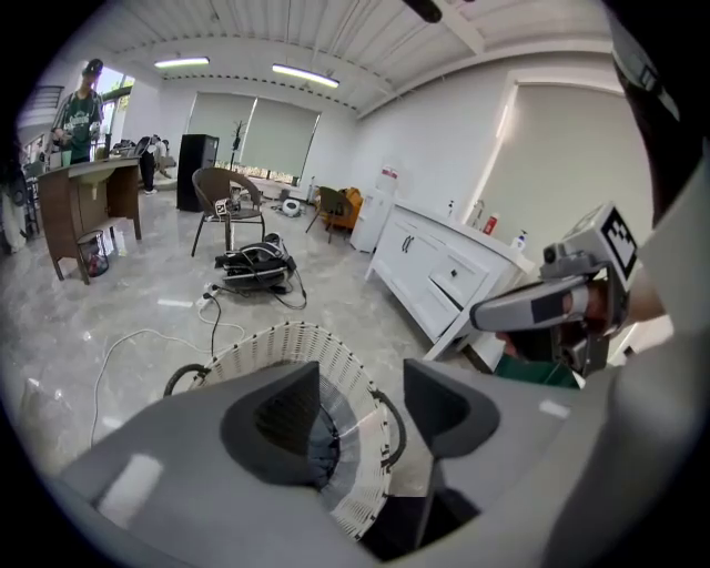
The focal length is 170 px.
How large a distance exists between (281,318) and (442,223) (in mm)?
1073

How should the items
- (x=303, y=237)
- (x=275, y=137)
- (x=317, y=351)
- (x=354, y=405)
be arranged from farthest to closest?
(x=275, y=137)
(x=303, y=237)
(x=317, y=351)
(x=354, y=405)

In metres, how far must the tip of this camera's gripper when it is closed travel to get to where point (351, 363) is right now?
0.291

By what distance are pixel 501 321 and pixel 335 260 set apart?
1.733 m

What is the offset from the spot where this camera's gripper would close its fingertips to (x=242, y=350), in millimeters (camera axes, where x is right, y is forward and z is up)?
(-251, 181, -88)

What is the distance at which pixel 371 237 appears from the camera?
227.1cm

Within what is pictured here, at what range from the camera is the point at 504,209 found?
103.7 cm

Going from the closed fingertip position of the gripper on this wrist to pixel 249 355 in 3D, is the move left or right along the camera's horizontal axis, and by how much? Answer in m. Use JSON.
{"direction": "left", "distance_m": 0.255}

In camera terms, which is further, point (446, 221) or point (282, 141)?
point (282, 141)

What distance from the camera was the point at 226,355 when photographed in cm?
25.6

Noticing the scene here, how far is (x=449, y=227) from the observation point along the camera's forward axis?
33.28 inches

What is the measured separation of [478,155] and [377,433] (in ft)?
6.362

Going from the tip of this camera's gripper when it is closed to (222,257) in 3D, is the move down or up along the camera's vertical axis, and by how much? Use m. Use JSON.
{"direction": "up", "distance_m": 0.190}

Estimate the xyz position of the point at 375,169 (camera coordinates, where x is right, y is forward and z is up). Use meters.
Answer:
(0.291, 2.644, 2.036)

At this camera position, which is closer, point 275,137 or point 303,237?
point 303,237

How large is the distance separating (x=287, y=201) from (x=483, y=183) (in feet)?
9.648

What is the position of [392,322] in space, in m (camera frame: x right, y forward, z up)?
(0.244, 1.201, -0.296)

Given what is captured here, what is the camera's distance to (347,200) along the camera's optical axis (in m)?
2.014

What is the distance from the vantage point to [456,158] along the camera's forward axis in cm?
128.5

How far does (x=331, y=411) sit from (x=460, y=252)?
90.3cm

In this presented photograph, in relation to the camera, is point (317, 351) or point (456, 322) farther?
point (456, 322)

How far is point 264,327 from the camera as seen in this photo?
78.7 centimetres

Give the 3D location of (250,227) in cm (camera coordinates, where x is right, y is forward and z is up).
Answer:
(-134.6, 178.9, 67.4)

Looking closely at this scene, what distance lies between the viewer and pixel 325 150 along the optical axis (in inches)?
142.31

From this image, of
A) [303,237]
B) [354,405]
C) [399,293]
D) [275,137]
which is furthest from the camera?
[275,137]

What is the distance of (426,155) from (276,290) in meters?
2.152

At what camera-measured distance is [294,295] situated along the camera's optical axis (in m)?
1.080
